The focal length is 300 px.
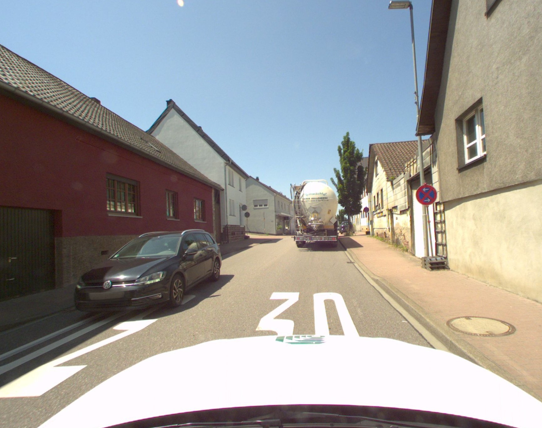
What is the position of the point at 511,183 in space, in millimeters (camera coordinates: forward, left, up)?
(4771, -4042, 512)

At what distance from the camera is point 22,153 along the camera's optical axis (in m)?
7.92

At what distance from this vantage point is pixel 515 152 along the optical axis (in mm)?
4658

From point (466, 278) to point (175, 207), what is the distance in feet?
46.8

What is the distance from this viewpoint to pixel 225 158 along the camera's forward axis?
1053 inches

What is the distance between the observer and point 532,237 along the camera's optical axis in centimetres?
438

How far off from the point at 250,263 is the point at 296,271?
3157mm

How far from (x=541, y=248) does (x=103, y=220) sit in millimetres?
11730

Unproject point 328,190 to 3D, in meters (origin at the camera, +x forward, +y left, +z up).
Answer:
(16.13, -3.13, 1.25)

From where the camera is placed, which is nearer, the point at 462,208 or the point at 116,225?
the point at 462,208

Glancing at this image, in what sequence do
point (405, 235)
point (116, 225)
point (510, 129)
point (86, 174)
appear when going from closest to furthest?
point (510, 129) → point (86, 174) → point (116, 225) → point (405, 235)

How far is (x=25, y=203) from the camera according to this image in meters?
7.94

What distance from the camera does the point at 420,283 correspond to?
6275 millimetres

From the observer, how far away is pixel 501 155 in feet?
16.5

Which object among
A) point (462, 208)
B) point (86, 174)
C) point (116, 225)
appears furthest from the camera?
point (116, 225)

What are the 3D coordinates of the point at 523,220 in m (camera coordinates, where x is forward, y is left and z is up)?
(4.60, -4.11, -0.11)

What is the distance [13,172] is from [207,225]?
1423 centimetres

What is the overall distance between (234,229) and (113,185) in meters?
17.8

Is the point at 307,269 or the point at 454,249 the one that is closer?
the point at 454,249

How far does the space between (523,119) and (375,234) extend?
67.1 ft

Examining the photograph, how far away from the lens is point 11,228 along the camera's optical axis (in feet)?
25.5

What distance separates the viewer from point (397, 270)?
336 inches

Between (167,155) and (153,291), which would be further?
(167,155)
